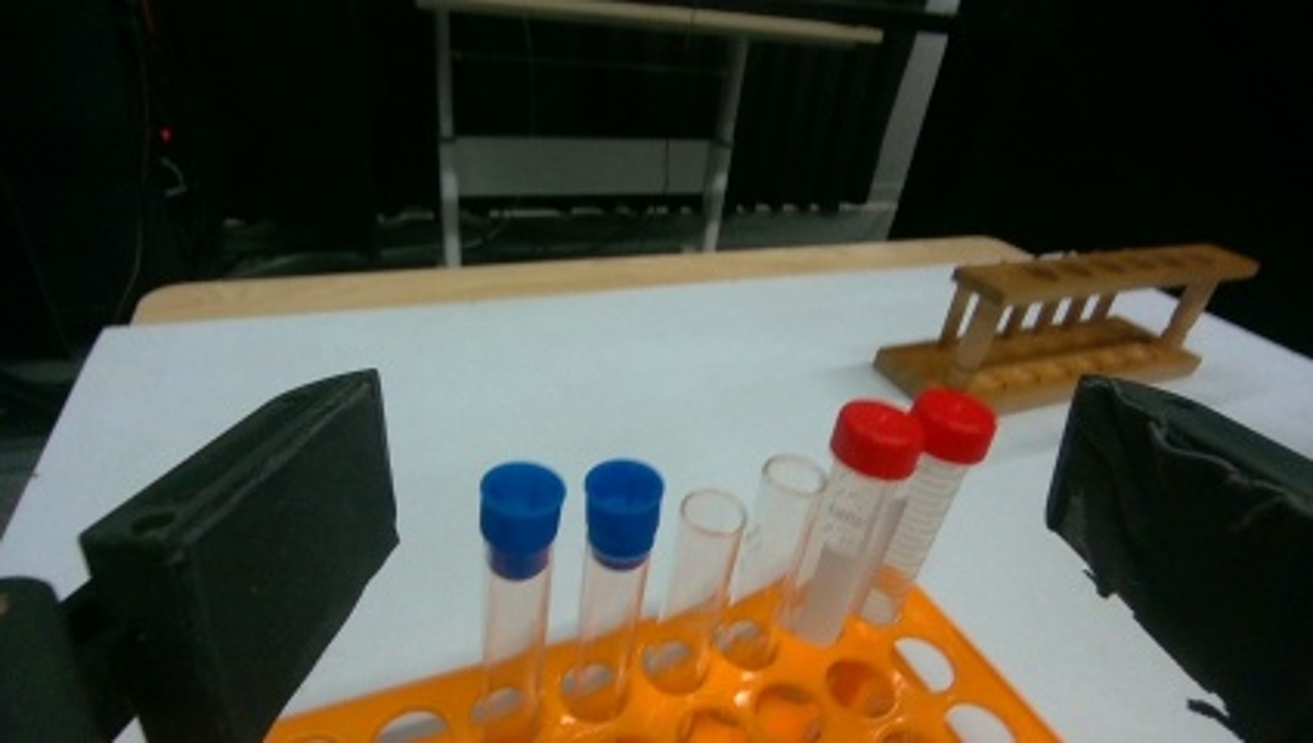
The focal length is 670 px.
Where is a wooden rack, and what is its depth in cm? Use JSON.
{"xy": [1014, 357], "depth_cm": 43.3}
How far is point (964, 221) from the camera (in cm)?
145.4
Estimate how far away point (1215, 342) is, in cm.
52.9
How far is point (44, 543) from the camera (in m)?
0.24
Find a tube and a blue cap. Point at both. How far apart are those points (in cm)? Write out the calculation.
Tube: at (620, 484), depth ≈ 14.0 cm
Blue cap: at (521, 487), depth ≈ 13.8 cm
Offset across the image ≈ 2.0 cm
Depth offset = 14.0 − 13.8 = 0.2 cm
Total distance = √(offset across the image² + depth offset²) = √(2.0² + 0.2²) = 2.0 cm
